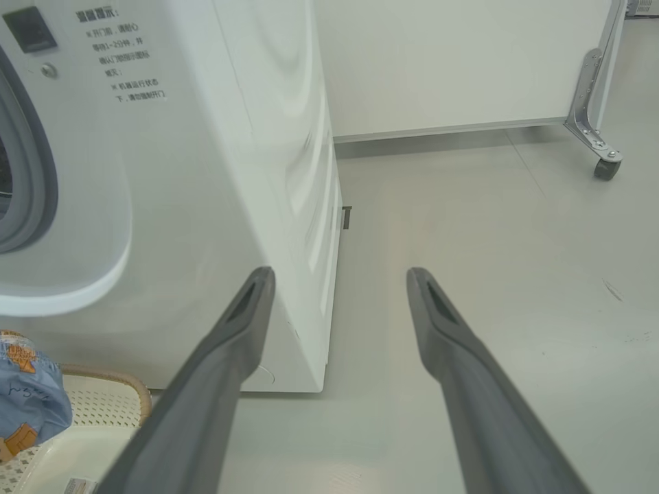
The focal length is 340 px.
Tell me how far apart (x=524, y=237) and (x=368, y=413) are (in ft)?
1.573

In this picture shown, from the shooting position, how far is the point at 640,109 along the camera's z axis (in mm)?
1037

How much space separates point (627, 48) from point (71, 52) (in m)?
2.133

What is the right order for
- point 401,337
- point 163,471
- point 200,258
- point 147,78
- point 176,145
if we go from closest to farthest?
1. point 163,471
2. point 147,78
3. point 176,145
4. point 200,258
5. point 401,337

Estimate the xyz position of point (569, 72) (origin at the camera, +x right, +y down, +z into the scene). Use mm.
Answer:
(587, -428, 846)

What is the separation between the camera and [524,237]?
683 mm

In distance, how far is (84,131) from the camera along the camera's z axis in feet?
0.751

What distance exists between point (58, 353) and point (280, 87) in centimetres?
43.0

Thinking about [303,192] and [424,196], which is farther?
[424,196]

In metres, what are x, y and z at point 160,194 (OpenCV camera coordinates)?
(-0.119, -0.037, 0.238)

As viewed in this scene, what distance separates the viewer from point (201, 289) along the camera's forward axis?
0.309m

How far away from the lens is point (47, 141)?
0.788 ft

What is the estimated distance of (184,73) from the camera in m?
0.187

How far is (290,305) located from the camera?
336 mm

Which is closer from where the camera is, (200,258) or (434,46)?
(200,258)

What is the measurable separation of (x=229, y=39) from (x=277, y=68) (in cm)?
11.6

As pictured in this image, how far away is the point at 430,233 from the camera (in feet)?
2.423

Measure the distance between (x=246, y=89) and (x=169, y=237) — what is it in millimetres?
126

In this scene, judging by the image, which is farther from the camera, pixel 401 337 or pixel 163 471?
pixel 401 337

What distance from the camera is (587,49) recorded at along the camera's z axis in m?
0.813

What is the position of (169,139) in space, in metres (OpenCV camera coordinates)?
(-0.099, -0.066, 0.211)

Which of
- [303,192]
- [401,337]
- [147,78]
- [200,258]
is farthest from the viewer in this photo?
[401,337]

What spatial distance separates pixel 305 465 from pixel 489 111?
0.931 meters
